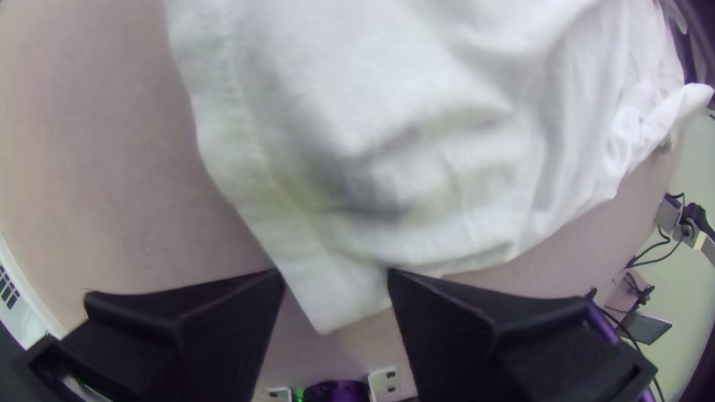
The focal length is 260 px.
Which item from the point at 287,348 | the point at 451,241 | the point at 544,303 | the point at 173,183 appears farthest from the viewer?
the point at 287,348

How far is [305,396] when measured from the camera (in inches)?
6.67

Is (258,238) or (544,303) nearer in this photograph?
(544,303)

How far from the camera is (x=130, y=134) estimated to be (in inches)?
2.73

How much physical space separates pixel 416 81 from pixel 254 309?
3.55 inches

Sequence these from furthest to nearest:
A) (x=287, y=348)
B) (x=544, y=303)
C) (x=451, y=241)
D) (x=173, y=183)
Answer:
(x=287, y=348)
(x=451, y=241)
(x=173, y=183)
(x=544, y=303)

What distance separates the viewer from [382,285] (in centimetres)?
11.6

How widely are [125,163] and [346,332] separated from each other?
14.5cm

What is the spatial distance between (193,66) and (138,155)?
41mm

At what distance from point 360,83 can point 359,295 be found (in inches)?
3.46

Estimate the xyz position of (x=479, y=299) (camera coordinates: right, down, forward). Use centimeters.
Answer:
(3.1, 2.5, 5.9)

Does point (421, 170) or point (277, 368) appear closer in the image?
point (421, 170)

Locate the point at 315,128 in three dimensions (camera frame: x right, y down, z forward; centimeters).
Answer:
(-1.2, -2.2, 7.7)

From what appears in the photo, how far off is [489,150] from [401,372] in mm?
191

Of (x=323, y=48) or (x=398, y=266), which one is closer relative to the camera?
(x=323, y=48)

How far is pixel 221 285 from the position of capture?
67 mm

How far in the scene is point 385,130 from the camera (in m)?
0.080

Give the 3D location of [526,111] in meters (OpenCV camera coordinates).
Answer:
(0.076, -0.040, 0.095)

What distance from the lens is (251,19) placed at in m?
0.060

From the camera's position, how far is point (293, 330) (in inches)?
5.24

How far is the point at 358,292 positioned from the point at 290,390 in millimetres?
143

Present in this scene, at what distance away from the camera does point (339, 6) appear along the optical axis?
0.065 metres

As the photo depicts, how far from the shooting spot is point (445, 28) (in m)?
0.073
